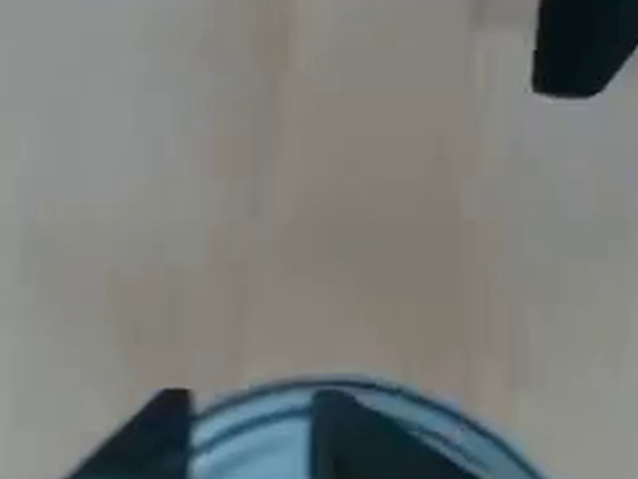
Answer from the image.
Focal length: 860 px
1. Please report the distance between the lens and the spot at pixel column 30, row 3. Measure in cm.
It's about 22.4 cm away.
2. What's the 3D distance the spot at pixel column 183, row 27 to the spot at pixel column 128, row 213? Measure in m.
Just about 0.058 m.
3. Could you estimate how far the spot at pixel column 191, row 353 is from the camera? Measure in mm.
182 mm from the camera.
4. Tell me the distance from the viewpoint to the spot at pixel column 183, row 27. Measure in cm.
Roughly 22.6 cm.
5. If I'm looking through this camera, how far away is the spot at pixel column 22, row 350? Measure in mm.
Its depth is about 176 mm.
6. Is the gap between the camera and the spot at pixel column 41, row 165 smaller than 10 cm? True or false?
false
